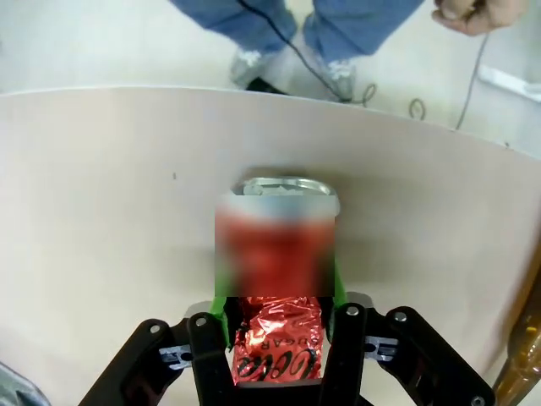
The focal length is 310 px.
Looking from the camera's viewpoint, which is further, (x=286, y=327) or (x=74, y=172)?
(x=74, y=172)

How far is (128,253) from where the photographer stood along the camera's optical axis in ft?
0.452

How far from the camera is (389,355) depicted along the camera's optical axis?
3.70 inches

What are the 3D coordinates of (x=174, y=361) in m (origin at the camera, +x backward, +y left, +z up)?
(-0.097, 0.032, -0.053)

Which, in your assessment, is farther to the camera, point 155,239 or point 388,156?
point 155,239

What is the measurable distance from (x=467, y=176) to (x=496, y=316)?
7.5 centimetres

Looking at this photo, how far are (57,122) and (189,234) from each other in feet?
0.297

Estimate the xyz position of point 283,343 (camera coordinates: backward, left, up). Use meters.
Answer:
(-0.106, -0.007, -0.048)

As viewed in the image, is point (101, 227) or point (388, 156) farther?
point (101, 227)

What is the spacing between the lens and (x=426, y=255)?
4.37 inches

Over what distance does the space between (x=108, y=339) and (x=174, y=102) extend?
0.145 m

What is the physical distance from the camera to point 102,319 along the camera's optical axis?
0.157 m

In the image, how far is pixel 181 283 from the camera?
0.138 meters

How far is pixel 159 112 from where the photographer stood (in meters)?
0.115

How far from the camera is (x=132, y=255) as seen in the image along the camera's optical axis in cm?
13.8

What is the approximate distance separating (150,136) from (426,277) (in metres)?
0.128

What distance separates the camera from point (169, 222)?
0.128m

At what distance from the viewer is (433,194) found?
10.4cm

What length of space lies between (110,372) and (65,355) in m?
0.159

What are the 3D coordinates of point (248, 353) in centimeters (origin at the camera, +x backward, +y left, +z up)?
(-10.4, 0.6, -5.2)
